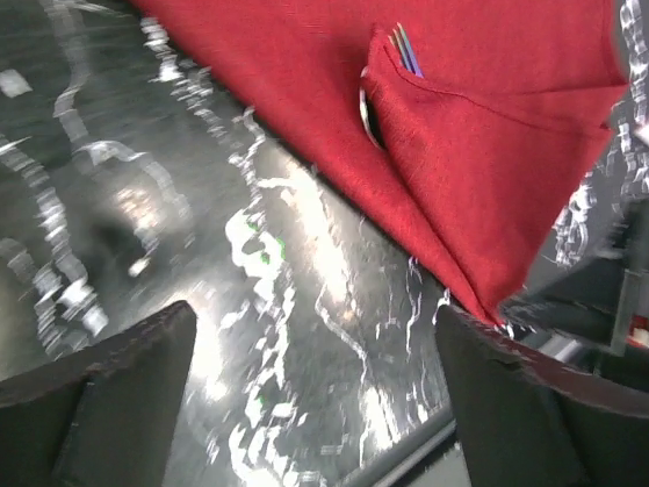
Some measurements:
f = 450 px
The 3D distance between the surface at (611, 366) and the surface at (382, 64) comes to 14.0 inches.
The 3D distance between the surface at (261, 319) and the surface at (157, 414) comes to 6.1 inches.
The 3D distance between the surface at (74, 220) and the surface at (304, 19) comes to 6.5 inches.
